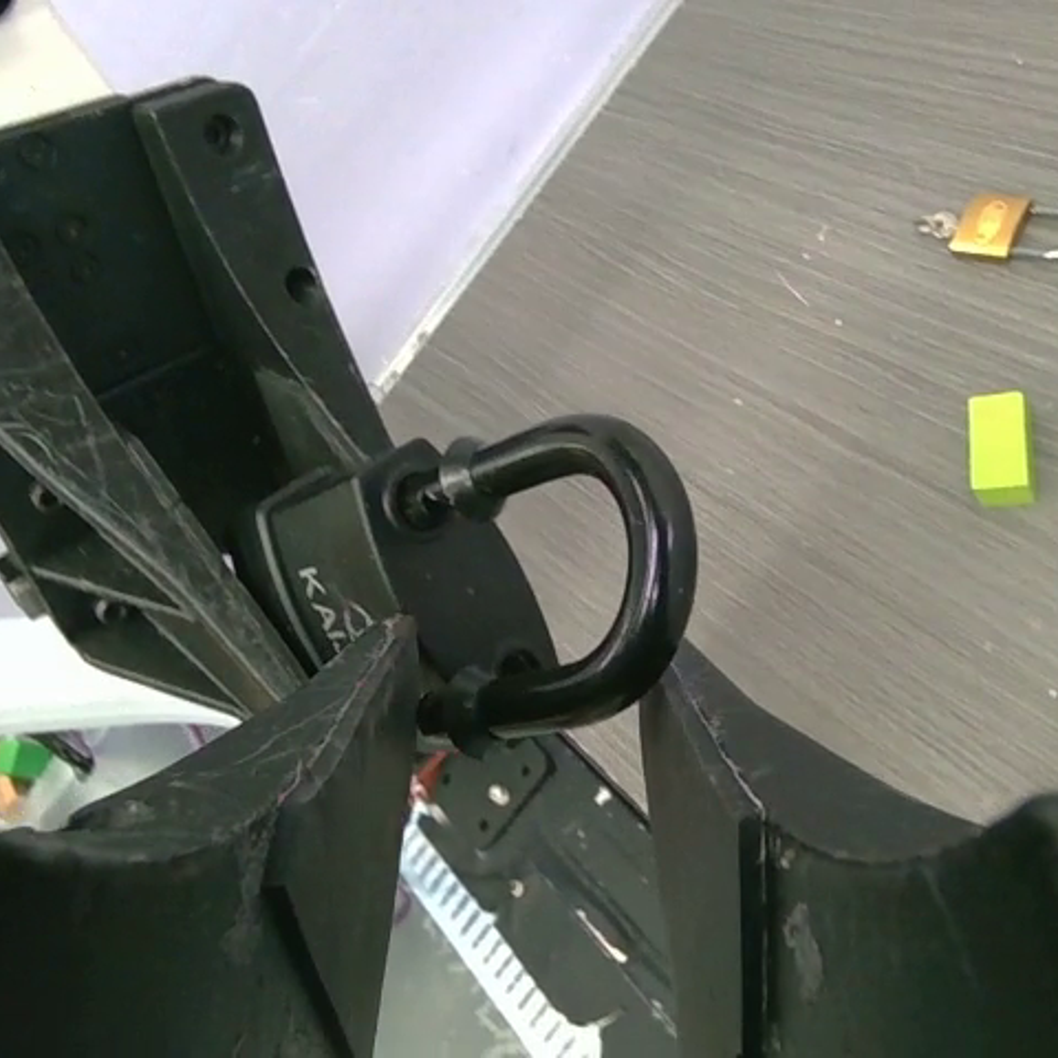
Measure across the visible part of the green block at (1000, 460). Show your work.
Real size ≈ 5.5 cm
Opposite edges: (998, 394), (1003, 506)
Size in pixels = sqrt((1003 - 998)^2 + (506 - 394)^2) = 112 px
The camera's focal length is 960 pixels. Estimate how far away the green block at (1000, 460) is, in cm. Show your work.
Distance = focal length * real size / size in pixels = 960 * 5.5 / 112 = 47.1 cm
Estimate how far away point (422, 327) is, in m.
0.774
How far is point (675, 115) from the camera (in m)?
0.687
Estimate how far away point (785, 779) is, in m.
0.084
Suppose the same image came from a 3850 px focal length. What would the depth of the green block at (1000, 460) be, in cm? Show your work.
Distance = focal length * real size / size in pixels = 3850 * 5.5 / 112 = 189.1 cm
